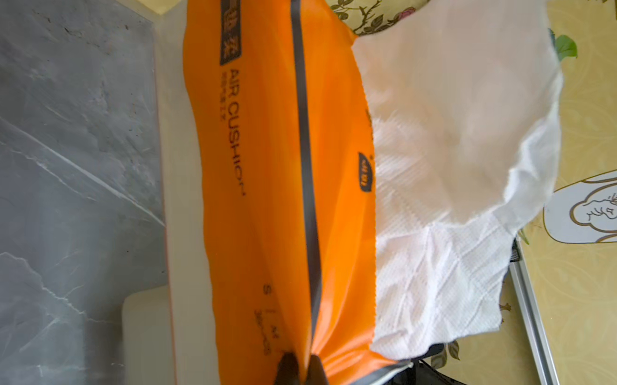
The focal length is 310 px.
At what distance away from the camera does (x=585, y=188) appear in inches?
24.95

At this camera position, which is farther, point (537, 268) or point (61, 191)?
point (537, 268)

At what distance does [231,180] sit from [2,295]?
0.780 ft

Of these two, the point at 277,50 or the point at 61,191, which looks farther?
the point at 61,191

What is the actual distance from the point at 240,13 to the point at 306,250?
7.5 centimetres

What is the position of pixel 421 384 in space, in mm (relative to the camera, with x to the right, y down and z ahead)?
(131, 210, 368)

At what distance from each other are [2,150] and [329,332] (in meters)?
0.292

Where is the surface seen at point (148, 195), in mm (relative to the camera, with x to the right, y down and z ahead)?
(-183, 3, 349)

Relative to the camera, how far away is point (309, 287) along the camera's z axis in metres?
0.089

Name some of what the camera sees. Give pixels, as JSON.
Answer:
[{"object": "loose white sheet", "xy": [450, 141]}]

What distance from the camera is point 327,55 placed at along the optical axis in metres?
0.110

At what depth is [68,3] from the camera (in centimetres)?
31.6

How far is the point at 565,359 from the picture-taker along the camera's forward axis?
63.4 cm

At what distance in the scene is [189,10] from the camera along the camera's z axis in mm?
113

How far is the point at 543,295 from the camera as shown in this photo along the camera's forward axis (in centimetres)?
65.0

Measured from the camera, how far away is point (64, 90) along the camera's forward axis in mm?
290

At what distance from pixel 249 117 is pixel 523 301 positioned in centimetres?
73.9

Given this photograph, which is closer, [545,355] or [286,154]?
[286,154]
